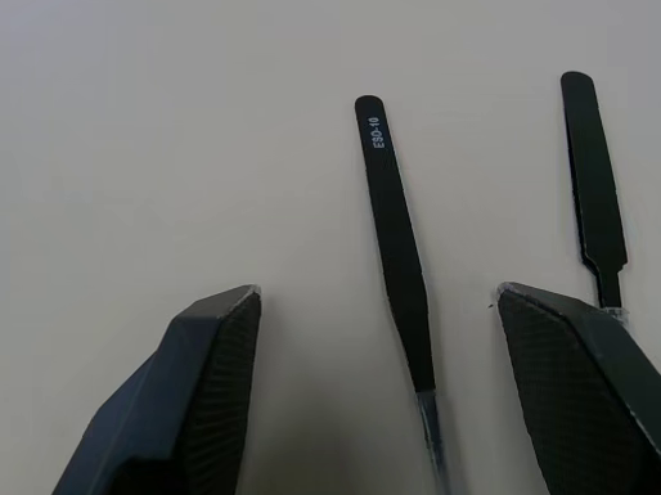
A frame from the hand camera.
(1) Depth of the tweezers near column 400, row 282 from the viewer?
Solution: 11.1 centimeters, roughly.
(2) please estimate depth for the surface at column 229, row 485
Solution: I'd say 7.3 centimeters.
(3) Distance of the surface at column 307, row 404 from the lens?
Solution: It's roughly 9.8 centimeters from the lens.
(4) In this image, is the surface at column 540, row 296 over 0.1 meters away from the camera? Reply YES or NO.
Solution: NO
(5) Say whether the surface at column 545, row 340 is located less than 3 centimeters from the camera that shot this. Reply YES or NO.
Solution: NO
